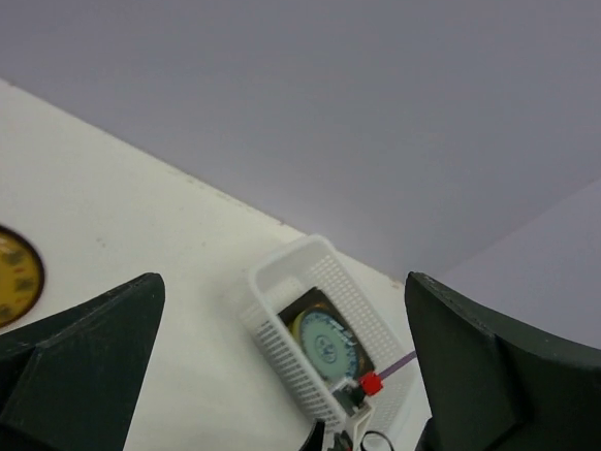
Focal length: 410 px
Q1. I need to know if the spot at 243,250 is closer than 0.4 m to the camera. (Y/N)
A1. N.

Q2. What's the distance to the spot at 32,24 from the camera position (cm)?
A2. Approximately 59.3 cm.

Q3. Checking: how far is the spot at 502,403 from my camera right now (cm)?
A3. Approximately 7.9 cm.

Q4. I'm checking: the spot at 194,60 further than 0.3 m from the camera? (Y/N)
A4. Y.

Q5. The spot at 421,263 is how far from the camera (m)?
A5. Approximately 1.084 m.

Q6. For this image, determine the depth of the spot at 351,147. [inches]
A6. Approximately 31.1 in.

